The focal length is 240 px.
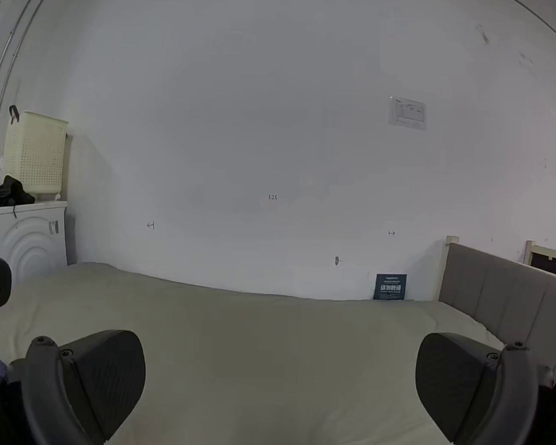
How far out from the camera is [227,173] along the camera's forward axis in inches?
45.87

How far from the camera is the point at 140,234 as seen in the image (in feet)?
3.993

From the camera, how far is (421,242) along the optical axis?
1.158m

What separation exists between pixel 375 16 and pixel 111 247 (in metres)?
2.086

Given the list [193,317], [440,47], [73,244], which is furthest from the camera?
[73,244]

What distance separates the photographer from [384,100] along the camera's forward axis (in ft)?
3.590

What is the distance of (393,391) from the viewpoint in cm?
48.6

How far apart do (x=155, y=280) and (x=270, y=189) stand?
2.469 feet

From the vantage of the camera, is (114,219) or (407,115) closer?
(407,115)

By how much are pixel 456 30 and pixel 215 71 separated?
64.00 inches

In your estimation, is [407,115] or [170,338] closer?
[170,338]

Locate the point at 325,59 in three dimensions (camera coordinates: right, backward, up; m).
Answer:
(0.246, -1.081, 0.856)

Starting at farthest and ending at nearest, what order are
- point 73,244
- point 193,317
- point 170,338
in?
point 73,244 > point 193,317 > point 170,338

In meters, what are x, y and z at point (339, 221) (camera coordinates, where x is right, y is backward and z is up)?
(0.300, -1.166, 0.003)

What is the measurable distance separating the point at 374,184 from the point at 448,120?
0.627 meters

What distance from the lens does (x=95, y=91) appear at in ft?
3.743

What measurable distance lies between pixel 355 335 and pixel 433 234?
0.746 meters

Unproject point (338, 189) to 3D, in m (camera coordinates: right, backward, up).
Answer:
(0.294, -1.151, 0.159)

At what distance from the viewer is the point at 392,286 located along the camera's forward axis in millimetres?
1180

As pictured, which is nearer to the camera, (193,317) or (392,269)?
(193,317)

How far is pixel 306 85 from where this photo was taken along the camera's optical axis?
3.619ft

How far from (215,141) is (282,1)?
0.947m

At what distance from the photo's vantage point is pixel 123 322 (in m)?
0.695
